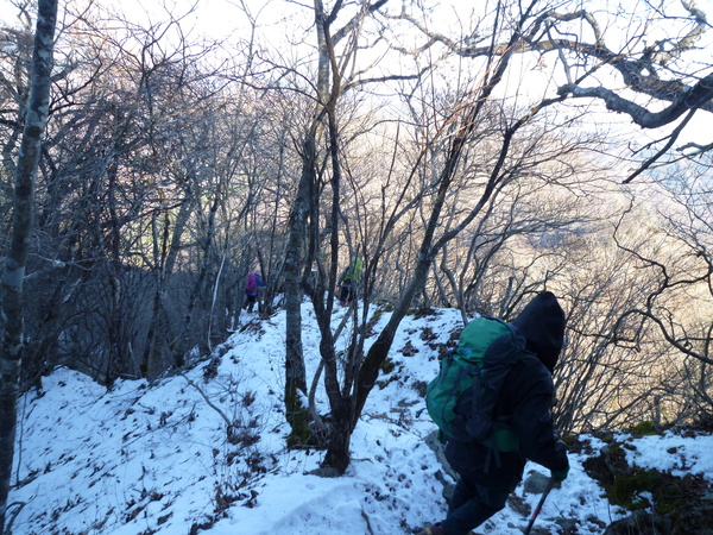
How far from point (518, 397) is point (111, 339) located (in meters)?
9.00

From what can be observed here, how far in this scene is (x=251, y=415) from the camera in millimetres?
5816

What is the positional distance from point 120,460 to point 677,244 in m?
12.0

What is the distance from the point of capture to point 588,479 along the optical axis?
12.4 ft

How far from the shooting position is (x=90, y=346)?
10883 millimetres

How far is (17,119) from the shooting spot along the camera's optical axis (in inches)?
292

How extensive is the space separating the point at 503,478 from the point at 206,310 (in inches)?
381

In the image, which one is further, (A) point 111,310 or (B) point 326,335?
(A) point 111,310

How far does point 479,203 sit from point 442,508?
2.42 m

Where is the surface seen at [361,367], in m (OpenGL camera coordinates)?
(0.04, -0.81, -3.37)

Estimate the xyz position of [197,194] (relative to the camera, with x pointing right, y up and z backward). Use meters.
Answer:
(-3.21, 1.48, -8.51)

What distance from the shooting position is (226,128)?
31.9 ft

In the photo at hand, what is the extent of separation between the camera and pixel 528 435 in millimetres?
2143

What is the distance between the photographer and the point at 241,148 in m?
9.63

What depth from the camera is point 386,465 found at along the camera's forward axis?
12.0 feet

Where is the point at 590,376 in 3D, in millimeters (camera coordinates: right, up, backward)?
(3999, -1862, -7199)

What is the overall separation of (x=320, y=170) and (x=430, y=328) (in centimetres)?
580

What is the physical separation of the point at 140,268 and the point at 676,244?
13206mm

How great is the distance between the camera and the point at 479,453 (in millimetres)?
2346

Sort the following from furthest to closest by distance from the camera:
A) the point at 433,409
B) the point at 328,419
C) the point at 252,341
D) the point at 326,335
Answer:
1. the point at 252,341
2. the point at 328,419
3. the point at 326,335
4. the point at 433,409

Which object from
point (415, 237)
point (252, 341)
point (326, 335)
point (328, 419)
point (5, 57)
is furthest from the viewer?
point (415, 237)

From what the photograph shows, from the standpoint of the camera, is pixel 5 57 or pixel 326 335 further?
pixel 5 57

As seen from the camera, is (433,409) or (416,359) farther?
(416,359)
